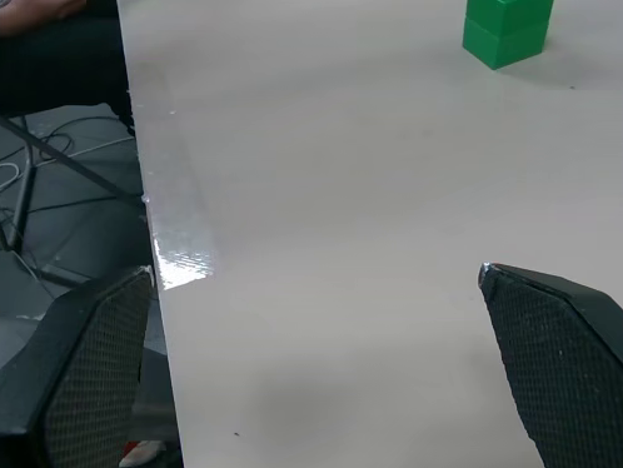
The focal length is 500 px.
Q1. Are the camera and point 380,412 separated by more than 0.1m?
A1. yes

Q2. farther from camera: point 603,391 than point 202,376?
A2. no

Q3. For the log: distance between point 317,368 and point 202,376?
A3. 0.042m

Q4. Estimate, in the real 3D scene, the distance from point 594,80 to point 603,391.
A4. 0.232m

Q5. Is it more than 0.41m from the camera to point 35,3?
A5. yes

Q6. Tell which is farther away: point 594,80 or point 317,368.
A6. point 594,80

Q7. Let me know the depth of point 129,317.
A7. 0.085m

